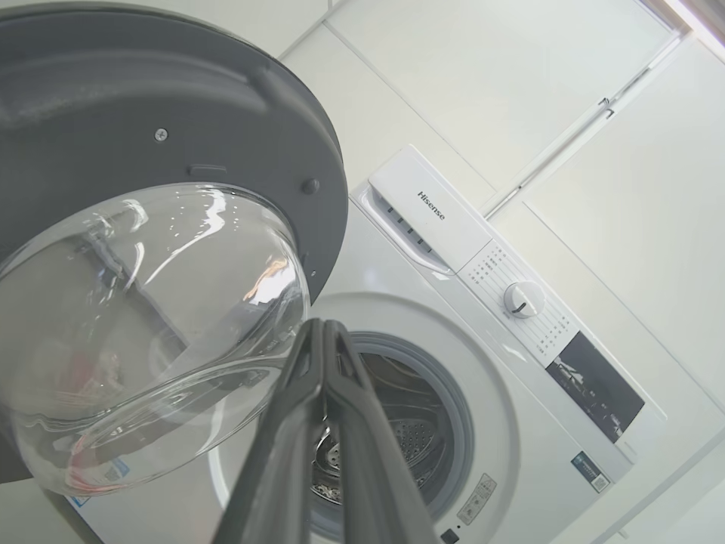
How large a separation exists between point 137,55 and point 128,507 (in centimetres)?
57.7

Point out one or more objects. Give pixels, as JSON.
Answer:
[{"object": "control panel knob", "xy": [523, 299]}]

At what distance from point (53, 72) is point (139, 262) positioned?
0.095 meters

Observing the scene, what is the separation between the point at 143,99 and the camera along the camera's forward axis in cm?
15.8

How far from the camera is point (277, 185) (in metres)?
0.241

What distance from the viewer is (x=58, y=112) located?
0.137 m

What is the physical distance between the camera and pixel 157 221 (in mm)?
187

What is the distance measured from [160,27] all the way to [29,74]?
0.059m

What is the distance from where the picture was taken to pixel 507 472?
49.5 cm

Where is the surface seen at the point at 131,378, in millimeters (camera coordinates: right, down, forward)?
(-136, 64, 204)

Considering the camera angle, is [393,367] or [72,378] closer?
[72,378]

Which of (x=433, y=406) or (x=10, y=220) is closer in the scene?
(x=10, y=220)

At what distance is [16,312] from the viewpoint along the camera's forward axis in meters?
0.159

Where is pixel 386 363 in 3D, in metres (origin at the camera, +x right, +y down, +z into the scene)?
(0.033, 0.127, 0.517)

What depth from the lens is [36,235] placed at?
0.497 feet

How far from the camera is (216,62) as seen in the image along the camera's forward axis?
0.584 feet

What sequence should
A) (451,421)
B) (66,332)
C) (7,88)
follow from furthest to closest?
(451,421) → (66,332) → (7,88)

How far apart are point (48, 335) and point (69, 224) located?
0.061 meters
